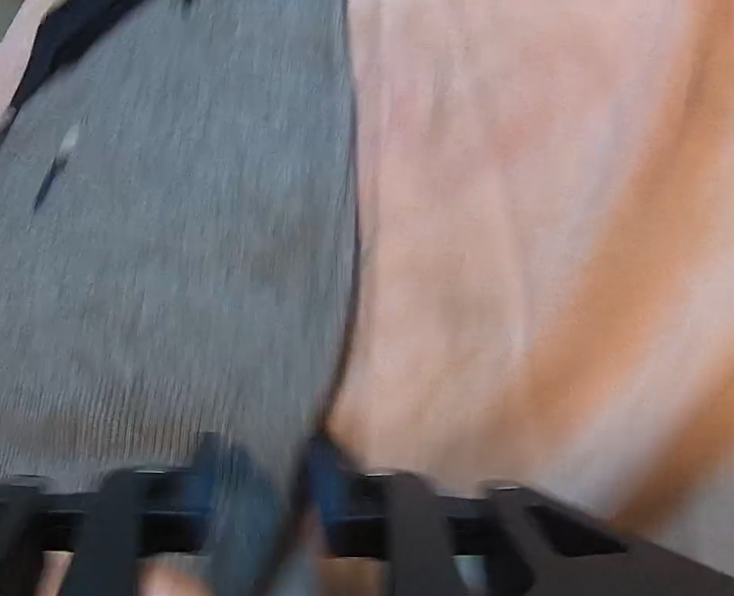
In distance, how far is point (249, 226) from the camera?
21.3 centimetres

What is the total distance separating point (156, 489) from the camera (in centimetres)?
8.8

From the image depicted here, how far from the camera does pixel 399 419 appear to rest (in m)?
0.153

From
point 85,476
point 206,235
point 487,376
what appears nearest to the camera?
point 487,376

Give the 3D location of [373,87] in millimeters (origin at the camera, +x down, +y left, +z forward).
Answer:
(-77, -4, 205)

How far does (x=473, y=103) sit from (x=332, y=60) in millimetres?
74

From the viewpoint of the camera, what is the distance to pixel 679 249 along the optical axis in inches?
4.94

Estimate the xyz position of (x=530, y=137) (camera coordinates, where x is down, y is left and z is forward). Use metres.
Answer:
(-0.046, -0.049, 0.161)

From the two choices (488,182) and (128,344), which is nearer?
(488,182)

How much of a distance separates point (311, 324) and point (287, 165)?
6.7 cm

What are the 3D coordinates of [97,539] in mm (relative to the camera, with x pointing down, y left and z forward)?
(33, 35, 67)

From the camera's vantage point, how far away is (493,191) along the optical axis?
16.2cm

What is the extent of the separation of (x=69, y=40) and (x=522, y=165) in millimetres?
457

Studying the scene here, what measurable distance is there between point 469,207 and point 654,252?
0.184 ft

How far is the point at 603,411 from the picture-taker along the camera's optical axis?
124 mm

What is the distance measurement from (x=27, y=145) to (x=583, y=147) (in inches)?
17.55

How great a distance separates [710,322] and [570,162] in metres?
0.058

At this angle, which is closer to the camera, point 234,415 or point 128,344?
point 234,415

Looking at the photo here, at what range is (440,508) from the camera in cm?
8.9

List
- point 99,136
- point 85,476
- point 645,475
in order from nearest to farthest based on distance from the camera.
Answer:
point 645,475 < point 85,476 < point 99,136

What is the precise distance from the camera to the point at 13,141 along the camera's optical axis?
0.452 meters

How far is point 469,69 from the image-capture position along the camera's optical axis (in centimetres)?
18.2

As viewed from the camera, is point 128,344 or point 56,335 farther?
point 56,335
